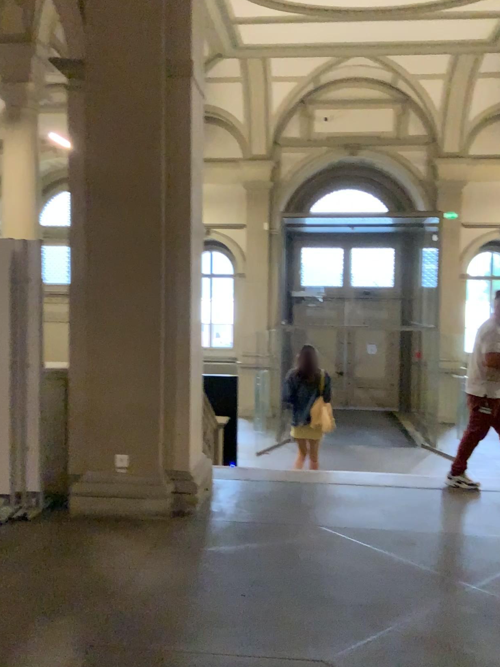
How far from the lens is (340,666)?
274 centimetres

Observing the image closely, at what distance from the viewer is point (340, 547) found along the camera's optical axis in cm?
398

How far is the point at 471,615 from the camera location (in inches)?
125

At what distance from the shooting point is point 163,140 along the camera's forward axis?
4543 mm

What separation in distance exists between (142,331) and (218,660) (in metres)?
2.38

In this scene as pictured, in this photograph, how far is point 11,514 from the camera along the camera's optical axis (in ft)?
14.6

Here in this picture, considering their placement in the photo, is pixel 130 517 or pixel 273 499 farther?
pixel 273 499

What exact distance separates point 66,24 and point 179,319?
87.2 inches

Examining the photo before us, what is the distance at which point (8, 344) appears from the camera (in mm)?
4560

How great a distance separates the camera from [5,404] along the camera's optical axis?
15.1ft

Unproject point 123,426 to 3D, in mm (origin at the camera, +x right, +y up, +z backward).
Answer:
(-894, -658, -4617)

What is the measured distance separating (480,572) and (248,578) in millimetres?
1297

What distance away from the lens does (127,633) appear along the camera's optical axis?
297cm

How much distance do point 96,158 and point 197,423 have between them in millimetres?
2051

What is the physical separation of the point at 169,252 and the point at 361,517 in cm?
229

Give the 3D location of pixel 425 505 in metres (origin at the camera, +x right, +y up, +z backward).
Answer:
(1.29, -1.26, -4.77)

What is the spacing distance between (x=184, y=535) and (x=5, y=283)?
83.6 inches

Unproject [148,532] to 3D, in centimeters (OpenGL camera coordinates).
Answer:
(-66, -129, -422)

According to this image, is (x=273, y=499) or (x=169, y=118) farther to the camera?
(x=273, y=499)

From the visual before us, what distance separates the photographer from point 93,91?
4.51m
